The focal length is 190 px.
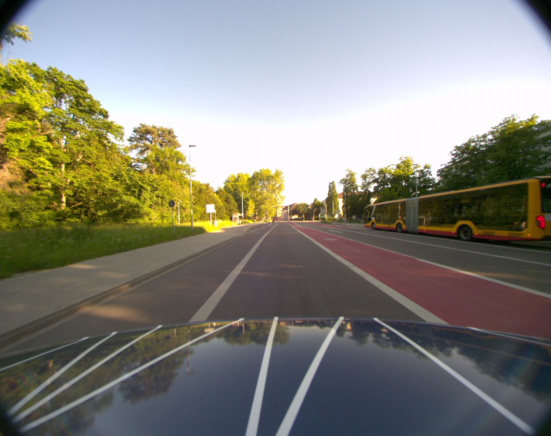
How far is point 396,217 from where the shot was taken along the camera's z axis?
63.0 feet

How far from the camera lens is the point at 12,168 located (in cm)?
1846

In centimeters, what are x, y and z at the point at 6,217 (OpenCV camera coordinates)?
(-2283, -21, 1634)

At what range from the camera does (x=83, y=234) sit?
30.4 ft

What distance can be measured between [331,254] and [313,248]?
1.54m

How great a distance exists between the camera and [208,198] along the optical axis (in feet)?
249

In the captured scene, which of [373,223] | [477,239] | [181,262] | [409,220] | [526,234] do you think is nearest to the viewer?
[181,262]

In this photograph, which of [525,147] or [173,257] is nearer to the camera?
[173,257]

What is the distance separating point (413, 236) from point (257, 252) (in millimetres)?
13719

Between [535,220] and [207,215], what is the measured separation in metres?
72.0

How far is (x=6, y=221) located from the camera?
54.1ft

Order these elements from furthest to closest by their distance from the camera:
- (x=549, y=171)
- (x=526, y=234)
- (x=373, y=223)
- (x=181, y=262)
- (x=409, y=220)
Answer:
(x=549, y=171) > (x=373, y=223) > (x=409, y=220) > (x=526, y=234) > (x=181, y=262)

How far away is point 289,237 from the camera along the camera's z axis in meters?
16.4

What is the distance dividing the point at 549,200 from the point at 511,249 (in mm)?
2631

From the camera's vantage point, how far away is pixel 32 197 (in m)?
18.9

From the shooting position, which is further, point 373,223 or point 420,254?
point 373,223

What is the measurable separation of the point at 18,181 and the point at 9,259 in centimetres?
1972

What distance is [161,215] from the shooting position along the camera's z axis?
29575mm

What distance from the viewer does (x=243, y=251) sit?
988 centimetres

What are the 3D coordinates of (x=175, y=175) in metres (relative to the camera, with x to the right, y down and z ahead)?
(-19.12, -8.46, 36.44)

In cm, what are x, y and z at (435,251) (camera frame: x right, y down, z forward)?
(721, 144, 881)

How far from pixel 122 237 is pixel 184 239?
5144 millimetres

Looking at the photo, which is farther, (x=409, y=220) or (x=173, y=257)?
(x=409, y=220)
